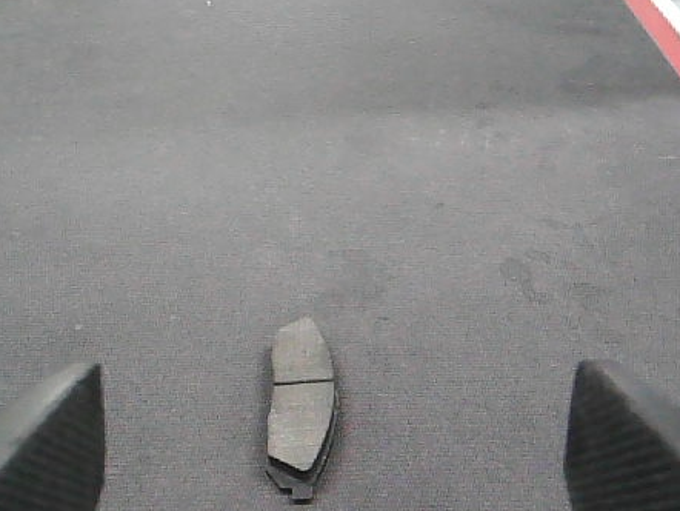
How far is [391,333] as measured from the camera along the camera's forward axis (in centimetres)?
45.8

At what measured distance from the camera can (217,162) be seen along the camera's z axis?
604 millimetres

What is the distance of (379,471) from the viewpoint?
0.388 metres

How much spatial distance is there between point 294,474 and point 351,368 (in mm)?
78

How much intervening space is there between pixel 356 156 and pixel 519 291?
190mm

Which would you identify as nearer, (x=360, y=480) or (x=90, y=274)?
(x=360, y=480)

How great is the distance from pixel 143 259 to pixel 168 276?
0.027 m

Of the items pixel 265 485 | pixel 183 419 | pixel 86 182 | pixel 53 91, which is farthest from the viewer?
pixel 53 91

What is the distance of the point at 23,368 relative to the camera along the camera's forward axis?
44.4 cm

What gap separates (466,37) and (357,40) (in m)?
0.111

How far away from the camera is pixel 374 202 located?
55.8cm

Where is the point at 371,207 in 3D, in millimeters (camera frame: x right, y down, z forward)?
(23, -36, 555)

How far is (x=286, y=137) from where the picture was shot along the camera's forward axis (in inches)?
24.78

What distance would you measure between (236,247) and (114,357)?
116 mm

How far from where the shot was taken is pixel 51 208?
562mm

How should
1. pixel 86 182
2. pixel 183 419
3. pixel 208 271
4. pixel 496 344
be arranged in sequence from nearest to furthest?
pixel 183 419, pixel 496 344, pixel 208 271, pixel 86 182

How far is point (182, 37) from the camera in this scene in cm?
78.4

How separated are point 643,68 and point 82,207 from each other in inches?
20.16

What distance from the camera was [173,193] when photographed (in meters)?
0.574

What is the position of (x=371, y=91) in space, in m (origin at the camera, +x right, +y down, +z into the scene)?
(0.029, -0.150, 0.688)

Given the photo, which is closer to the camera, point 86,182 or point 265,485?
point 265,485

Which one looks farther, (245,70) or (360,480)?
(245,70)

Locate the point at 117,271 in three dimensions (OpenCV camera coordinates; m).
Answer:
(-0.148, 0.011, 0.507)
